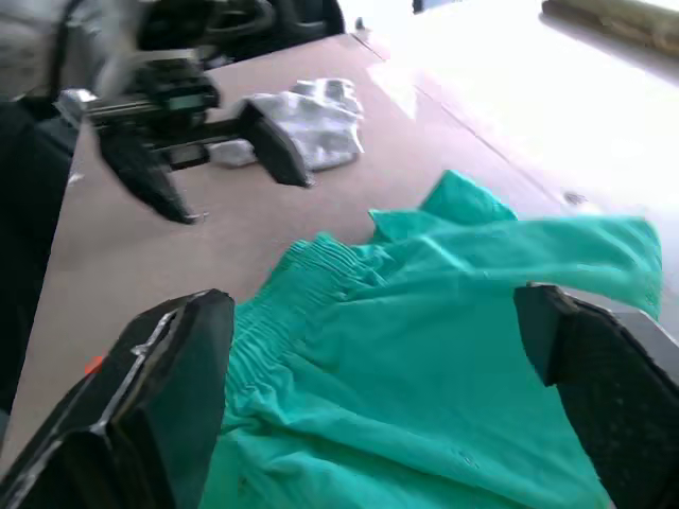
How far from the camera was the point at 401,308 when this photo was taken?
221mm

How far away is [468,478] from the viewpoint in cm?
16.3

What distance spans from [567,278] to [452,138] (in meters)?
0.190

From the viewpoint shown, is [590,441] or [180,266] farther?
[180,266]

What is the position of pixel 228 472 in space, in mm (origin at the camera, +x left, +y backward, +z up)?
(49, -181, -97)

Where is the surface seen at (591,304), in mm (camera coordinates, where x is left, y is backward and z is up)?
(-47, -78, -10)

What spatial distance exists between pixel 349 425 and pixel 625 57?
43.2cm

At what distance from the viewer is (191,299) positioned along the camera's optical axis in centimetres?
8.4

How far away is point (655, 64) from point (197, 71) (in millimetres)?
405

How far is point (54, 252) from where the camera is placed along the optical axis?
12.74 inches

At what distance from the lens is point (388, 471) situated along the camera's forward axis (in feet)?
0.568

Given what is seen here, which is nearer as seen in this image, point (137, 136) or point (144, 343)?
point (144, 343)

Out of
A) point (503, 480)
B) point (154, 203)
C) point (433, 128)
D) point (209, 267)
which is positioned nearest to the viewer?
point (503, 480)

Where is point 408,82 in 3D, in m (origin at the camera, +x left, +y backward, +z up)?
(-0.073, -0.446, 0.182)

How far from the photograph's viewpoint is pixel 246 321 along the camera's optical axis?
0.777 feet

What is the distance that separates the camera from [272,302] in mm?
246

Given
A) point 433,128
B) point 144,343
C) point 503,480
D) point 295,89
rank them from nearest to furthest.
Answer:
point 144,343 < point 503,480 < point 433,128 < point 295,89

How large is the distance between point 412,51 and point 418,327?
40.1 centimetres

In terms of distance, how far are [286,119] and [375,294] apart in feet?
0.862

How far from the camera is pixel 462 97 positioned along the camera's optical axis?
40.3cm

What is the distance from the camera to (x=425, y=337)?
0.211 m

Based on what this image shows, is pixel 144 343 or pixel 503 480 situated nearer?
pixel 144 343

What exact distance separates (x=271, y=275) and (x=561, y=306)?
200mm
